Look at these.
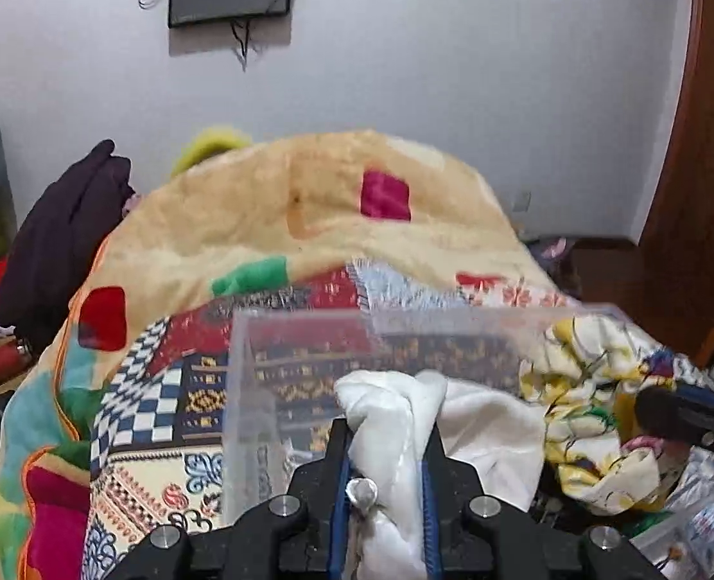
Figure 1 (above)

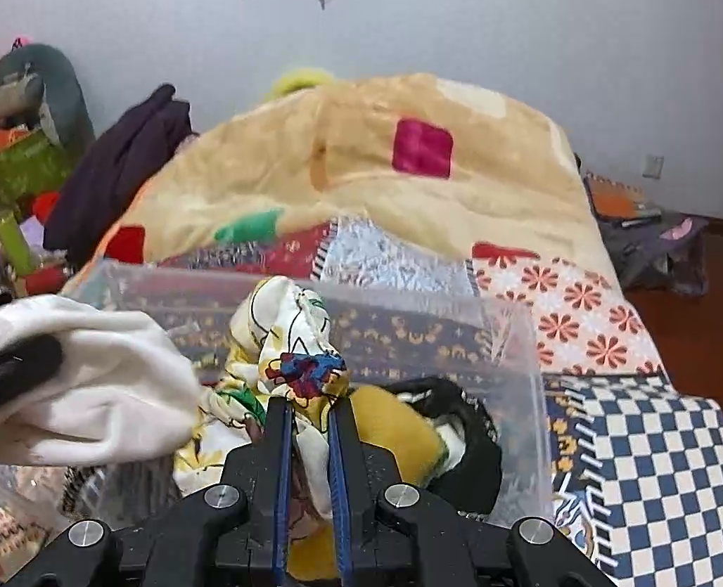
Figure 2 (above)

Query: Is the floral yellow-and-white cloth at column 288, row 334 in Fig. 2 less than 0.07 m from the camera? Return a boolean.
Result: False
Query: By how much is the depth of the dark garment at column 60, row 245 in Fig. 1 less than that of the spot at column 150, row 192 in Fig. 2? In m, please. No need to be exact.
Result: 0.12
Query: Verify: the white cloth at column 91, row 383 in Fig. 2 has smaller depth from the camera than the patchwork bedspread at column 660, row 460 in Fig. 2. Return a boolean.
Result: True
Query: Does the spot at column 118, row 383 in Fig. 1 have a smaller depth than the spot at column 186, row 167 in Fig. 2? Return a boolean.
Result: True
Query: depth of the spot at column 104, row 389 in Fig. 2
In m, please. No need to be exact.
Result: 0.14
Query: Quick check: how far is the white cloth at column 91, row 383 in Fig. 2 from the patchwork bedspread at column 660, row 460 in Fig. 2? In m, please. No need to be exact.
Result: 0.31
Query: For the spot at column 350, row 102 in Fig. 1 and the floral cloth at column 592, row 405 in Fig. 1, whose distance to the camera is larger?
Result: spot at column 350, row 102 in Fig. 1
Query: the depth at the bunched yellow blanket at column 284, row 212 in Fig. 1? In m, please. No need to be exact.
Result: 0.58
